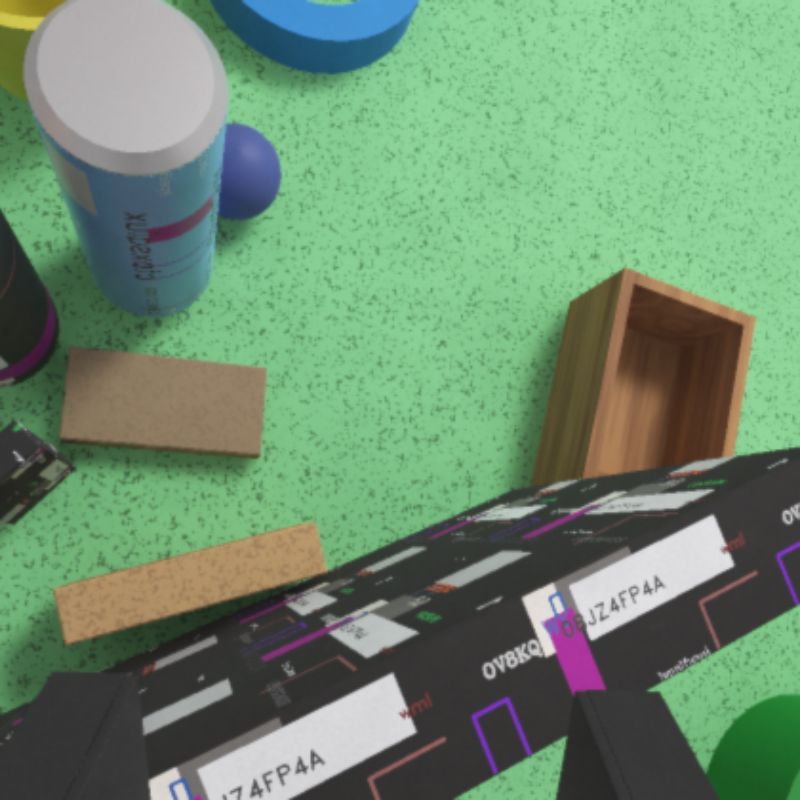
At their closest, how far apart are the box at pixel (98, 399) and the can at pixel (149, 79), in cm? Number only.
2
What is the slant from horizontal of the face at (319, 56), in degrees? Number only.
90
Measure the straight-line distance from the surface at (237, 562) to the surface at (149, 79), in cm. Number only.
16
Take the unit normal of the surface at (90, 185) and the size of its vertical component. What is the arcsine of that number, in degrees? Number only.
0
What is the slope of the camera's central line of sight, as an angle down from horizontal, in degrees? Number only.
70
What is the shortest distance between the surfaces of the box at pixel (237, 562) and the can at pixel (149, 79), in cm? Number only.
10
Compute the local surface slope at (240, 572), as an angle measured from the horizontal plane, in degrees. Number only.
0
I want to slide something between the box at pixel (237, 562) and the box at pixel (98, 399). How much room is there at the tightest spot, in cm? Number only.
3
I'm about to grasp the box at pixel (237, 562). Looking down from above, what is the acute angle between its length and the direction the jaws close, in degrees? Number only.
16
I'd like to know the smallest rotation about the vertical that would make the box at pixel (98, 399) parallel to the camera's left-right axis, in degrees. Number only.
3
